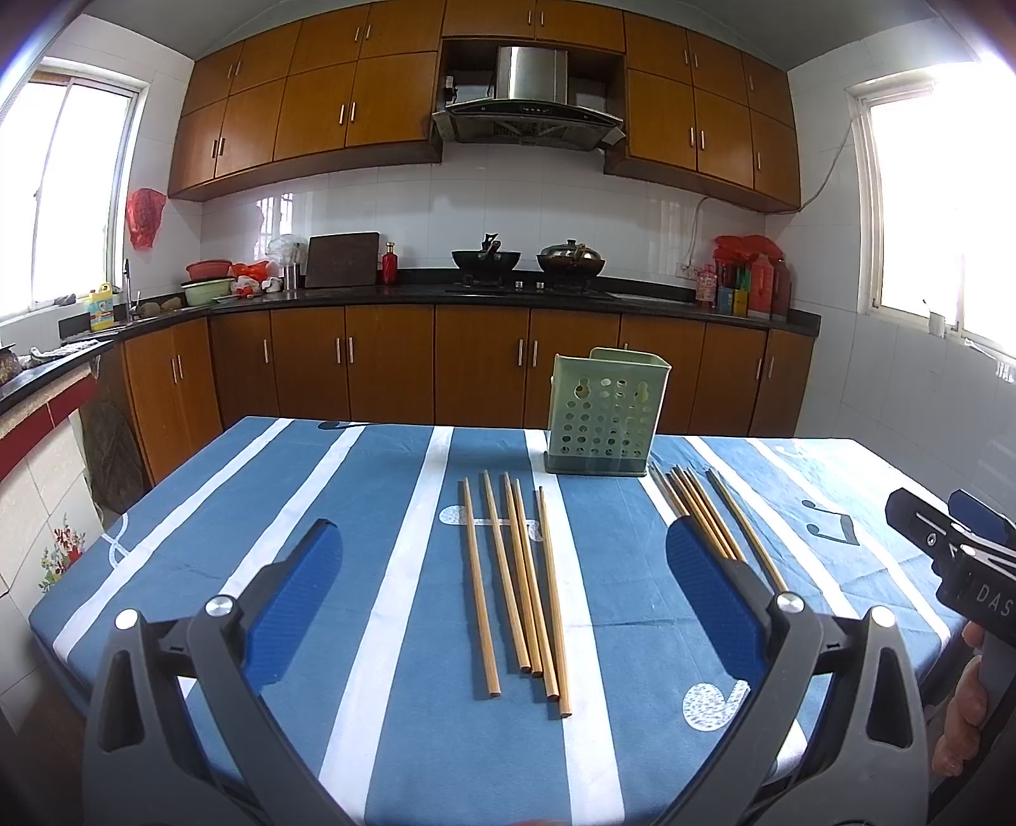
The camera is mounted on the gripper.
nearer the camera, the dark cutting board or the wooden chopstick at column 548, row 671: wooden chopstick
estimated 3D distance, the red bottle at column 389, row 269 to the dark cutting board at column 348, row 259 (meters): 0.244
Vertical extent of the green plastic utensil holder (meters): 0.140
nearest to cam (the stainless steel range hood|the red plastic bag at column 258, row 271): stainless steel range hood
